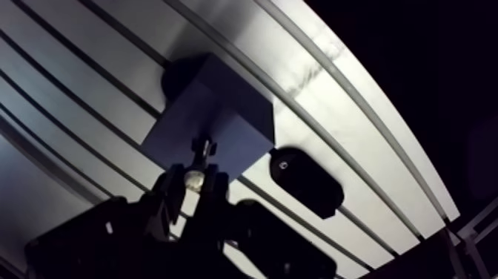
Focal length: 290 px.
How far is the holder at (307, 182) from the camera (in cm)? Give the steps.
Physical size ≈ 4.5 cm
Edge pixels: (292, 196), (319, 163)
Size in the image = sqrt((319 - 292)^2 + (196 - 163)^2) = 43 px
Depth = focal length * physical size / size in the image = 290 * 4.5 / 43 = 30.3 cm
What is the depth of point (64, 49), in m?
0.237
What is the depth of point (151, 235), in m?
0.105
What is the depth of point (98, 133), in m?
0.292
